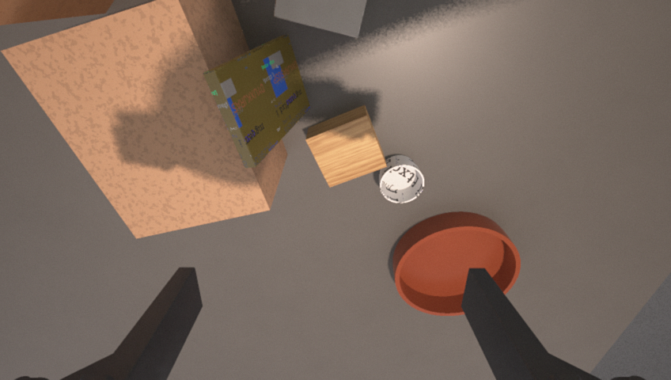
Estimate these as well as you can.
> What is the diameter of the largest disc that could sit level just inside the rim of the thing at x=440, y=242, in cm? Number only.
11.8
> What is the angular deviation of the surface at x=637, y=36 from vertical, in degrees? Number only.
90
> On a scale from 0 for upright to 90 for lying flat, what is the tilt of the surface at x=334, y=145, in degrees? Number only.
90
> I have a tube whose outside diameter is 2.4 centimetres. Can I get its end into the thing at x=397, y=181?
yes
